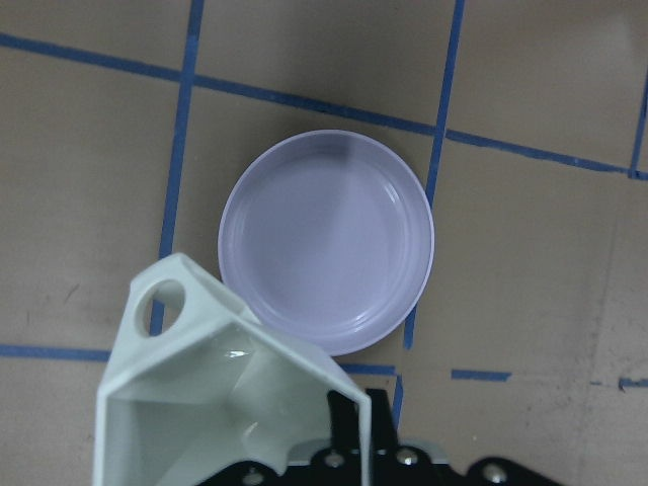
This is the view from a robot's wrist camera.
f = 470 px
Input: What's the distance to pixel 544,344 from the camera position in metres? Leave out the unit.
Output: 0.516
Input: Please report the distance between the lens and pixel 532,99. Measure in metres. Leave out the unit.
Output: 0.480
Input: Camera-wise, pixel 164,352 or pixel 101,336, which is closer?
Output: pixel 164,352
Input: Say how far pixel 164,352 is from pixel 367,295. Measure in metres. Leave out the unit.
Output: 0.308
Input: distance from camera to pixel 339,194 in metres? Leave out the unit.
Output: 0.432
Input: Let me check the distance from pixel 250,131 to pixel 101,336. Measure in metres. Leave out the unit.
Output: 0.216
